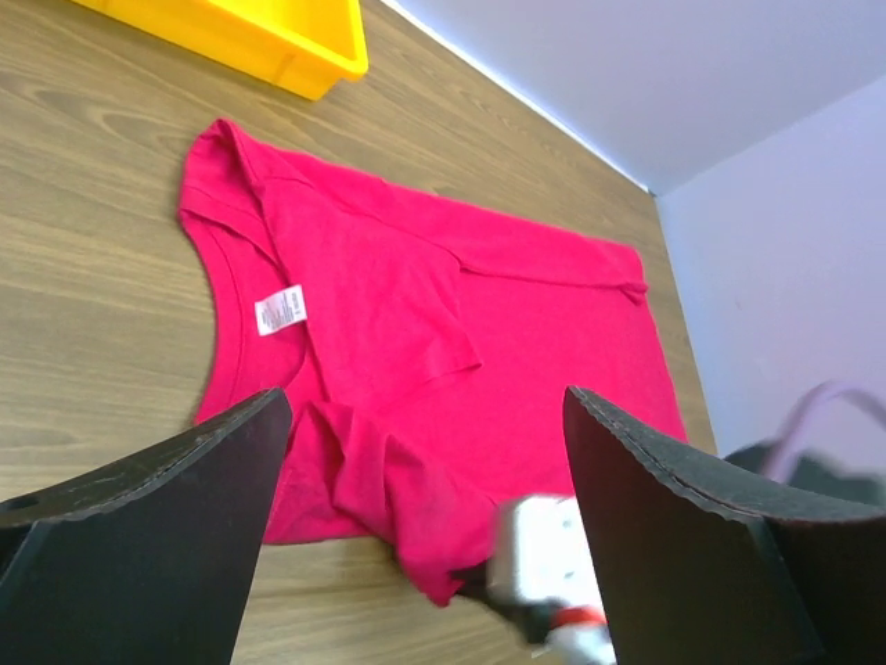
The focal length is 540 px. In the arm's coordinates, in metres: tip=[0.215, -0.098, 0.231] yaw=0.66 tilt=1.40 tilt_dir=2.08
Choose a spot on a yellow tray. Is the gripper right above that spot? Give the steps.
Yellow tray: at (296, 45)
Spot straight below the gripper: (174, 506)
Gap right in the image: about 0.001 m
Gap up in the image: about 0.329 m
Image right, in the arm's axes = (cos(yaw), sin(yaw)) = (cos(0.66), sin(0.66)) = (0.790, 0.613)
Image up, in the arm's axes = (-sin(yaw), cos(yaw)) = (-0.613, 0.790)
Move = gap right * image right + gap up * image up = 0.001 * (0.790, 0.613) + 0.329 * (-0.613, 0.790) = (-0.201, 0.261) m
New position = tip + move = (0.215, -0.098) + (-0.201, 0.261) = (0.014, 0.163) m
Distance to move = sqrt((-0.201)^2 + 0.261^2) = 0.329 m
Lined up (within 0.02 m)? 0.329 >= 0.02, so no
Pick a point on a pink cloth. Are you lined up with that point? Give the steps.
Pink cloth: at (457, 315)
Spot straight below the gripper: (174, 506)
Gap right in the image: about 0.211 m
Gap up in the image: about 0.194 m
Image right, in the arm's axes = (cos(yaw), sin(yaw)) = (cos(0.66), sin(0.66)) = (0.790, 0.613)
Image up, in the arm's axes = (-sin(yaw), cos(yaw)) = (-0.613, 0.790)
Move = gap right * image right + gap up * image up = 0.211 * (0.790, 0.613) + 0.194 * (-0.613, 0.790) = (0.048, 0.283) m
New position = tip + move = (0.215, -0.098) + (0.048, 0.283) = (0.263, 0.185) m
Distance to move = sqrt(0.048^2 + 0.283^2) = 0.287 m
Lined up (within 0.02 m)? 0.287 >= 0.02, so no
